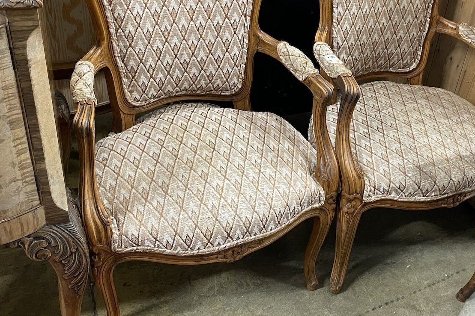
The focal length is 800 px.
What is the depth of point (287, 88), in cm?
264.9
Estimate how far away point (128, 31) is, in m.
1.98
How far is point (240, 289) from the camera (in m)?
2.16
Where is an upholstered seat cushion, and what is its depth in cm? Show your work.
Position in the image: (203, 178)
Edges: (100, 189), (314, 167)
Size in pixels = sqrt((314 - 100)**2 + (189 - 167)**2) = 215 px
Real size ~ 51.4 cm
Depth = focal length * real size / size in pixels = 800 * 51.4 / 215 = 191.3 cm
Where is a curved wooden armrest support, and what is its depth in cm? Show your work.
Position in the image: (87, 151)
Edges: (87, 54), (95, 243)
Size in pixels = sqrt((95 - 87)**2 + (243 - 54)**2) = 189 px
Real size ~ 42.2 cm
Depth = focal length * real size / size in pixels = 800 * 42.2 / 189 = 178.6 cm
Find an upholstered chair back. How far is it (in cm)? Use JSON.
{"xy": [177, 10], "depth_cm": 201.6}
